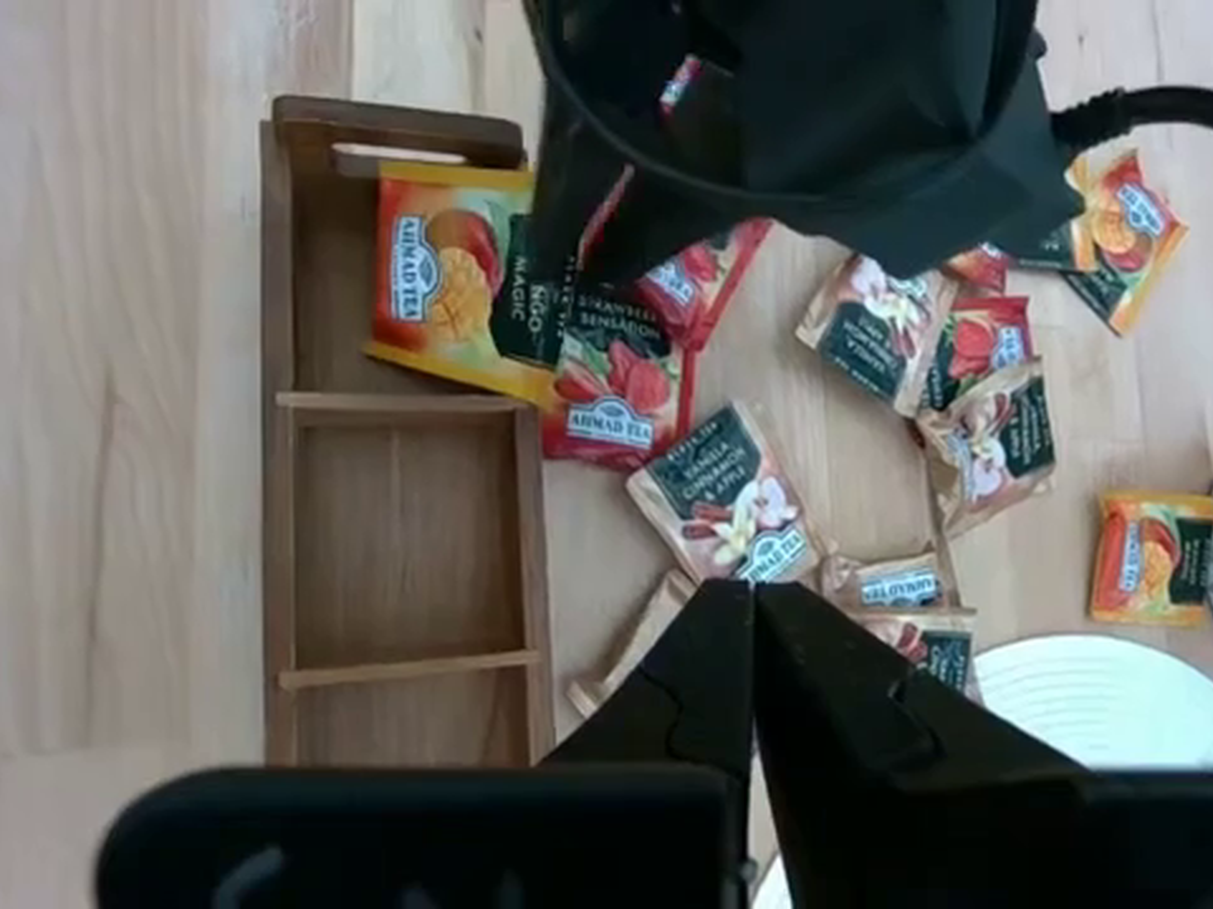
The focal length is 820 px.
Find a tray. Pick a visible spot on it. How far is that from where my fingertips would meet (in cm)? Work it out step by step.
Where the fingertips would meet: at (747, 597), depth ≈ 10.9 cm
Tray: at (408, 660), depth ≈ 24.7 cm
Forward = object depth − fingertip depth = 24.7 − 10.9 = 13.8 cm
Right of the fingertips ≈ -8.9 cm
Down from the fingertips ≈ 4.3 cm
Straight-line distance = √(forward² + right² + down²) = √(13.8² + (-8.9)² + 4.3²) = 17.0 cm
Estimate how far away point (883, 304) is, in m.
0.345
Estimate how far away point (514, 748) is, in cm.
28.0
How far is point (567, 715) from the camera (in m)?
0.291
